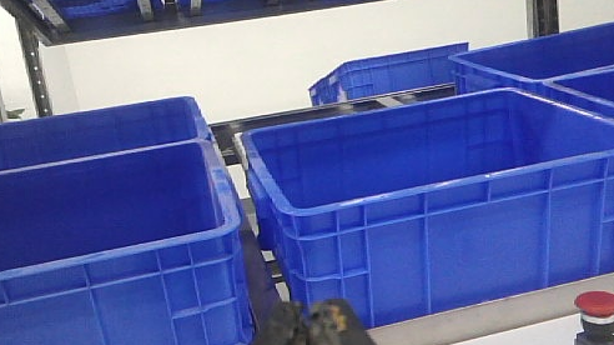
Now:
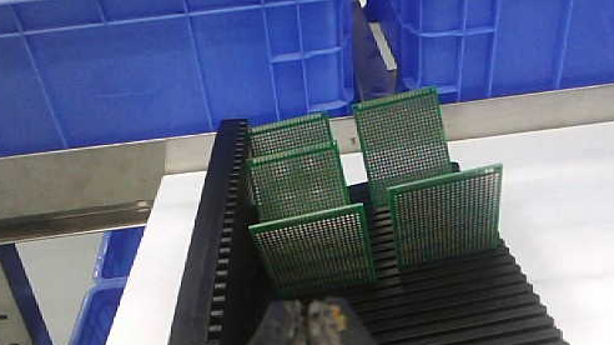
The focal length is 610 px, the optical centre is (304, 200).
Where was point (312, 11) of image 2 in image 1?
[207, 272]
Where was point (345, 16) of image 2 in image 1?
[237, 271]
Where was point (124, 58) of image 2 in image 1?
[26, 331]
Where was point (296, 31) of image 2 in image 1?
[193, 290]
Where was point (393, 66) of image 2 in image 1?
[287, 300]
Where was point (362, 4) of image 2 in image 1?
[256, 233]
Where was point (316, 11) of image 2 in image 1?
[210, 272]
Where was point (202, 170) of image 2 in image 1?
out of view
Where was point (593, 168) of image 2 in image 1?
out of view
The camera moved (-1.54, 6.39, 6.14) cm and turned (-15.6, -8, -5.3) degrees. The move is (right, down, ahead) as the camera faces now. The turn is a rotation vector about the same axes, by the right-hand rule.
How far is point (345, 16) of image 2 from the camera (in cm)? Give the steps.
In image 1: (237, 271)
Lens distortion: small
Corrected for the turn = (237, 271) rotated by (15.6, 8, 5.3) degrees = (324, 101)
Parallax in y = 101 - 16 = 85 px
Pixels from centre = 101 - 200 = -99 px
Depth = (focal length * move down - pixels from centre * move ahead) / parallax = (610 * 6.39 - (-99) * 6.14) / 85 = (3897.9 - (-607.86)) / 85 = 4505.76 / 85 = 53.0 cm
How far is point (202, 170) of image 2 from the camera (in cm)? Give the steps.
In image 1: out of view, so can't triangulate
Estimated depth ~ 59.6 cm
